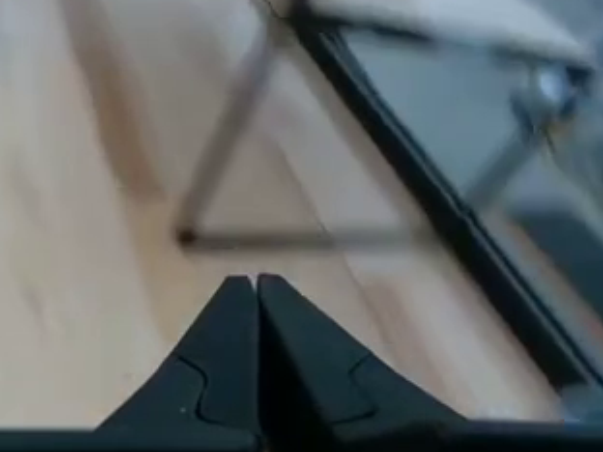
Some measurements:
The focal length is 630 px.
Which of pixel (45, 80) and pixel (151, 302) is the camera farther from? pixel (45, 80)
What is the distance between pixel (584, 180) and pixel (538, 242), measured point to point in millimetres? 680mm
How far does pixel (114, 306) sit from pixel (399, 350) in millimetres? 155mm
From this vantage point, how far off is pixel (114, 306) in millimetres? 286mm
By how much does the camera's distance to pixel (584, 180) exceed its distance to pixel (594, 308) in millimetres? 682mm
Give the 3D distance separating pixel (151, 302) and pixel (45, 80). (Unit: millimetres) 180mm
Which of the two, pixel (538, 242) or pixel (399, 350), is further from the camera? pixel (538, 242)
